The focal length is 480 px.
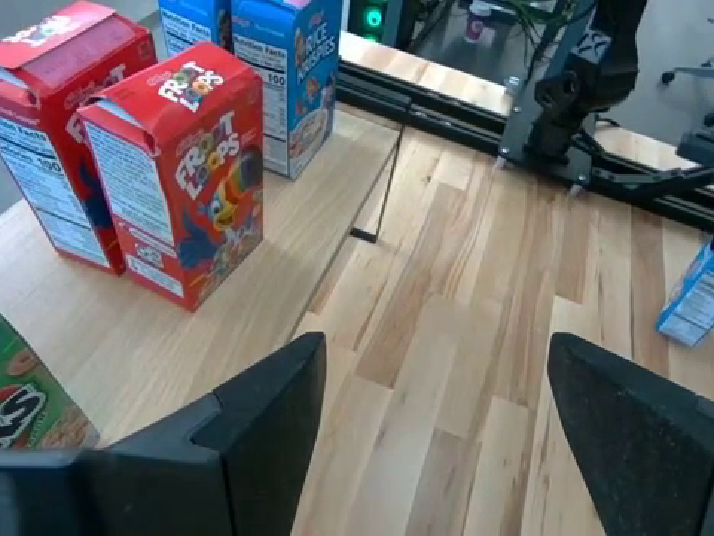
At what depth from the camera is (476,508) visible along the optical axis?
375mm

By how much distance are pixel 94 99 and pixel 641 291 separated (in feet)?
1.84

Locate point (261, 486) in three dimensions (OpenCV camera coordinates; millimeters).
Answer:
(-14, 32, 71)

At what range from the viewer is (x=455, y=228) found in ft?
1.84

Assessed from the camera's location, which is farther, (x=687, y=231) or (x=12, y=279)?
(x=687, y=231)

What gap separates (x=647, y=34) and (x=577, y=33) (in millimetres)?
3153

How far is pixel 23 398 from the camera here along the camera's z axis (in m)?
0.18

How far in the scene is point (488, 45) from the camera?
2.41 m

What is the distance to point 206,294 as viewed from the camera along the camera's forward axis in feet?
0.95

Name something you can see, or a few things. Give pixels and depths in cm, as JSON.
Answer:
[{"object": "red boxes", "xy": [176, 170], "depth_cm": 21.3}]

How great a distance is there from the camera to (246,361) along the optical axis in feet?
0.90

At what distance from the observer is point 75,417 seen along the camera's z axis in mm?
217

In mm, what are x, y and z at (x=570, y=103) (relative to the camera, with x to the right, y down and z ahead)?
(255, -197, 555)

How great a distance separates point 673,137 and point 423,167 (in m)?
2.29

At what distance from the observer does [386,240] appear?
0.54m

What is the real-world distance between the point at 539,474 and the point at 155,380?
31.6 centimetres

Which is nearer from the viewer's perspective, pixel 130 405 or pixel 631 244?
pixel 130 405
